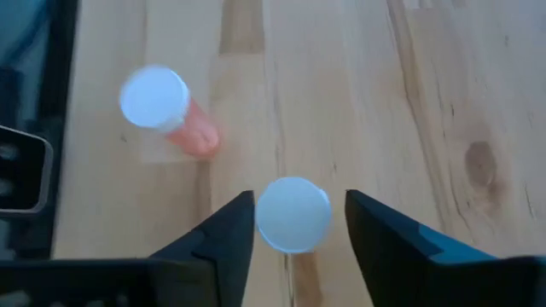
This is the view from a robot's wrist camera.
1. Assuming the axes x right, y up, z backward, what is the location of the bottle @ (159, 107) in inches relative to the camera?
(-1.8, 0.7, -4.3)
